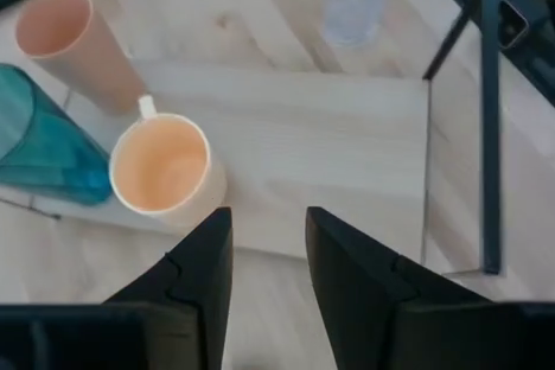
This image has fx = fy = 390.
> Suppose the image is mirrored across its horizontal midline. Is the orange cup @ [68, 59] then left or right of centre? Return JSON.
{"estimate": "left"}
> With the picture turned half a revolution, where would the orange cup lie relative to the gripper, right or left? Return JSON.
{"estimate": "right"}
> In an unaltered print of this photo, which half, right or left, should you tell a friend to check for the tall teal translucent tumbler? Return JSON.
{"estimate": "left"}
